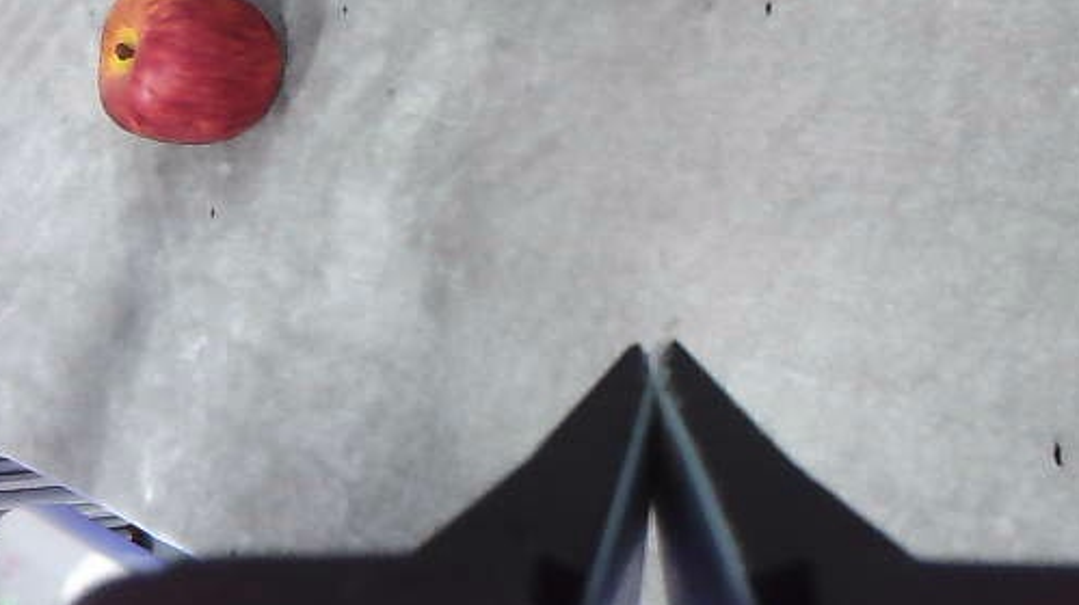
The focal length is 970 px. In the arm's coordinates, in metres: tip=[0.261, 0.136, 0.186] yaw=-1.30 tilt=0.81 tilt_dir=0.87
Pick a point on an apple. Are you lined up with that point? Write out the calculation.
Apple: at (189, 52)
Where the gripper would land, going straight down: (968, 418)
Error right in the image ≈ -0.298 m
Error up in the image ≈ 0.151 m
Image right, in the arm's axes = (cos(yaw), sin(yaw)) = (cos(-1.30), sin(-1.30)) = (0.267, -0.964)
Image up, in the arm's axes = (-sin(yaw), cos(yaw)) = (0.964, 0.267)
Move = error right × image right + error up × image up = -0.298 × (0.267, -0.964) + 0.151 × (0.964, 0.267) = (0.066, 0.328) m
Target = tip + move = (0.261, 0.136) + (0.066, 0.328) = (0.327, 0.464) m
Length of the move = √(0.066² + 0.328²) = 0.335 m
Lined up (within 0.02 m)? 0.335 ≥ 0.02, so no
